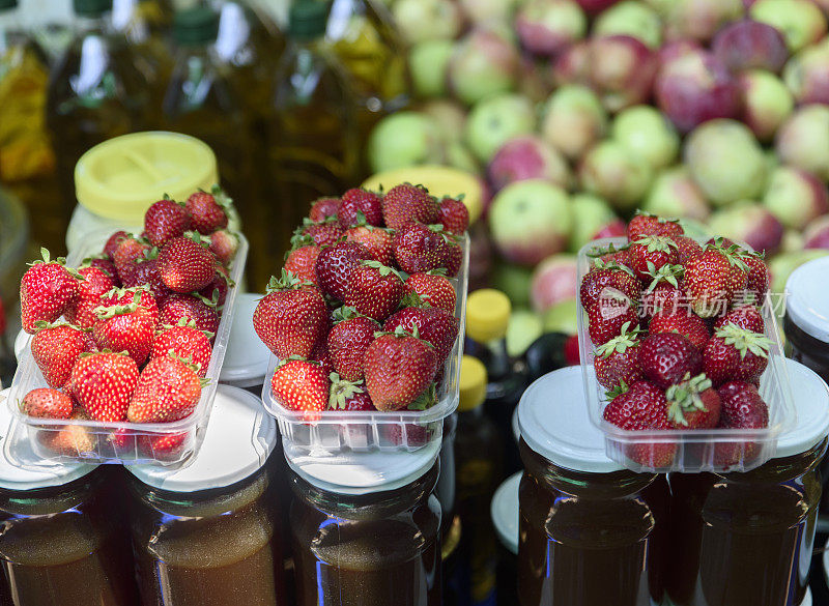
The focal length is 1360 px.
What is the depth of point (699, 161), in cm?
123.2
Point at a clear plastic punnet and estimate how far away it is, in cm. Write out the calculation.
Location: (372, 425)
Edges: (291, 464), (461, 354)
Apparent span = √((461 − 291)² + (464 − 354)²) = 202 px
Real span ≈ 10.8 cm
Distance = focal length × real span ÷ apparent span = 1360 × 10.8 ÷ 202 = 72.7 cm
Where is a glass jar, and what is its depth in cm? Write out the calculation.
Location: (367, 543)
Edges: (292, 547), (439, 540)
Apparent span = √((439 − 292)² + (547 − 540)²) = 147 px
Real span ≈ 8.1 cm
Distance = focal length × real span ÷ apparent span = 1360 × 8.1 ÷ 147 = 74.9 cm
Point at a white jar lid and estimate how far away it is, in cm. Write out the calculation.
Location: (363, 467)
Edges: (290, 467), (431, 467)
Apparent span = 431 − 290 = 141 px
Real span ≈ 7.6 cm
Distance = focal length × real span ÷ apparent span = 1360 × 7.6 ÷ 141 = 73.3 cm
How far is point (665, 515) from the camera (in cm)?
75.6
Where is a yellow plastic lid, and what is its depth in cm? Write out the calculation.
Location: (142, 173)
Edges: (75, 188), (215, 156)
Apparent span = √((215 − 75)² + (188 − 156)²) = 144 px
Real span ≈ 10.3 cm
Distance = focal length × real span ÷ apparent span = 1360 × 10.3 ÷ 144 = 97.3 cm
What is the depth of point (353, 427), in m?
0.72
